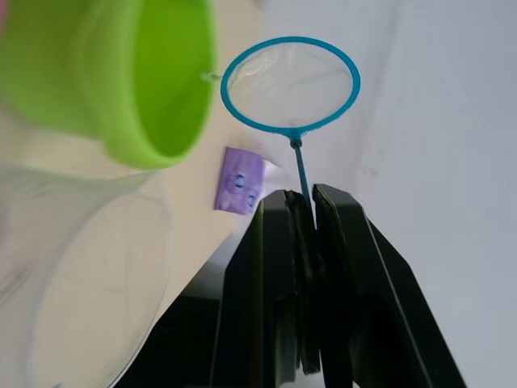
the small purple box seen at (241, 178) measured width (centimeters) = 7.8
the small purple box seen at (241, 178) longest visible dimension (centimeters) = 10.9
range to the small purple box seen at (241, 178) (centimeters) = 54.3
